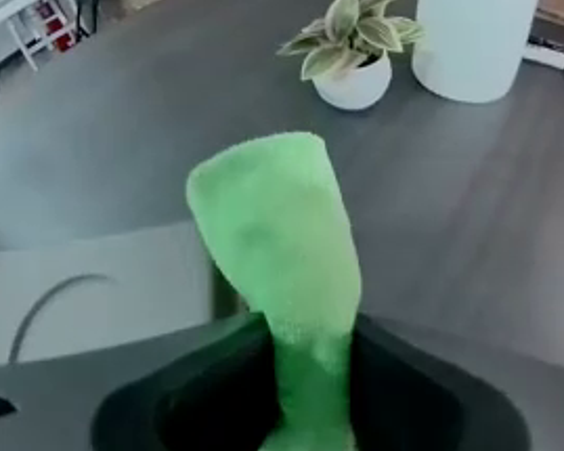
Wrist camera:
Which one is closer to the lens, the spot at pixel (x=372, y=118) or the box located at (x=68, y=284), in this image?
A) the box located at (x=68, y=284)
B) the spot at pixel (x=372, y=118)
A) the box located at (x=68, y=284)
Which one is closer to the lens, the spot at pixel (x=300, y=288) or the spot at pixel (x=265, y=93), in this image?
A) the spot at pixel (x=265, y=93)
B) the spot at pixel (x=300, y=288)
B) the spot at pixel (x=300, y=288)
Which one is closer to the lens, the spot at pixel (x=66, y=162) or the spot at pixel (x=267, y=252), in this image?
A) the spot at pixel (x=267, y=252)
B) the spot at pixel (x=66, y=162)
A) the spot at pixel (x=267, y=252)
